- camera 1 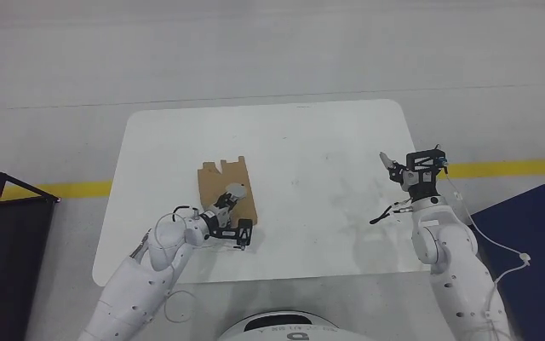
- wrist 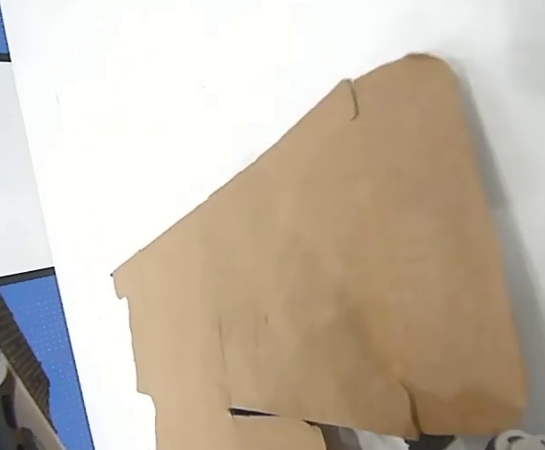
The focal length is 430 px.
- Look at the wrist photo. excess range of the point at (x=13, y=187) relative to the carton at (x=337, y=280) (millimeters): 2238
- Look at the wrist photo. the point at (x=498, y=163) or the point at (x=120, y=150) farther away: point at (x=120, y=150)
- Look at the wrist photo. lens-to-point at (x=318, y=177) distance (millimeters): 116
